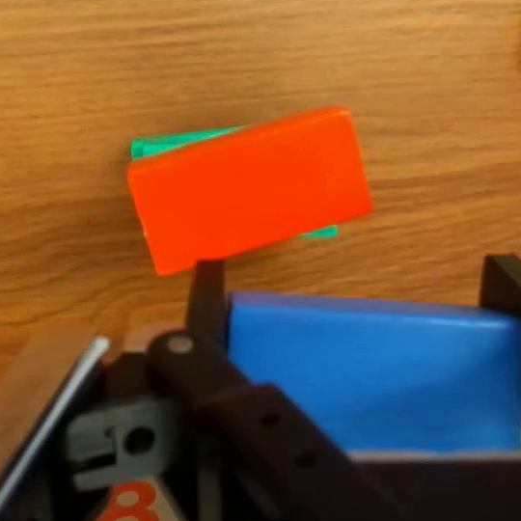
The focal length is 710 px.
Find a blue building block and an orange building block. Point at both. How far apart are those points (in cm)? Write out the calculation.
Blue building block: at (383, 376), depth ~ 14.1 cm
Orange building block: at (252, 189), depth ~ 18.3 cm
Gap across the image ~ 4.7 cm
Depth gap = 18.3 - 14.1 = 4.2 cm
Distance = sqrt(gap across the image**2 + depth gap**2) = sqrt(4.7**2 + 4.2**2) = 6.3 cm
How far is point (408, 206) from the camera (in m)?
0.277
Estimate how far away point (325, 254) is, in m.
0.278
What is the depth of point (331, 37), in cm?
26.5
